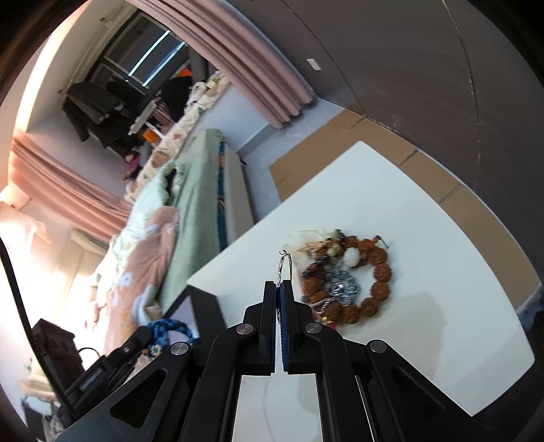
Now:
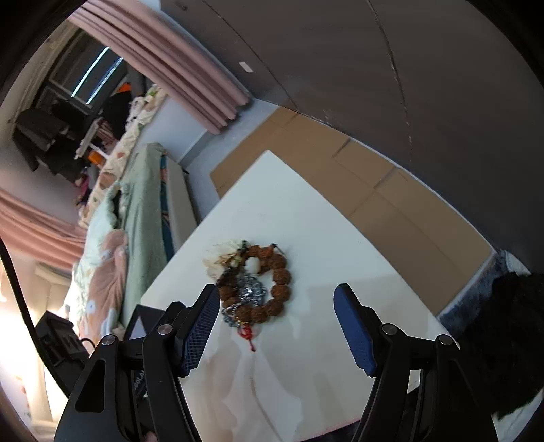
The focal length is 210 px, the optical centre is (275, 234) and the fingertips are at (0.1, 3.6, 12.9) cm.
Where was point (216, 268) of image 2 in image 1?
[299, 256]
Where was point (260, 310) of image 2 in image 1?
[356, 309]
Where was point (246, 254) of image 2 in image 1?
[342, 244]
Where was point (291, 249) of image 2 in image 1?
[393, 244]
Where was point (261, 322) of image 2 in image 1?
[352, 322]
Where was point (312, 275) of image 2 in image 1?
[416, 274]
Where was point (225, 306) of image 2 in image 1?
[312, 300]
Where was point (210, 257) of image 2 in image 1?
[293, 243]
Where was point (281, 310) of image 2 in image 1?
[377, 311]
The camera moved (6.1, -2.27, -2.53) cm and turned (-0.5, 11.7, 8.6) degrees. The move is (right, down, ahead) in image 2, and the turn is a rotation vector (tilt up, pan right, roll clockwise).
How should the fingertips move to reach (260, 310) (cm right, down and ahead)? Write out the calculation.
In image 1: (356, 309)
Lens distortion: too large to triangulate
Estimated depth ≈ 21.0 cm
Right of the camera ≈ -1.5 cm
Down from the camera ≈ 8.0 cm
From the fingertips = (right, down, depth) − fingertips = (-1.5, 8.0, 21.0) − (0.1, 3.6, 12.9) = (-1.6, 4.4, 8.1) cm
Between the fingers? no
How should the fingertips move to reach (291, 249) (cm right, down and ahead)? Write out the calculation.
In image 1: (393, 244)
Lens distortion: too large to triangulate
Estimated depth ≈ 23.4 cm
Right of the camera = (x − centre x) × depth / focal length = (291 − 275) × 23.4 / 210 = 1.8 cm
Down from the camera = (y − centre y) × depth / focal length = (249 − 234) × 23.4 / 210 = 1.7 cm
From the fingertips = (right, down, depth) − fingertips = (1.8, 1.7, 23.4) − (0.1, 3.6, 12.9) = (1.7, -1.9, 10.5) cm
Between the fingers? no
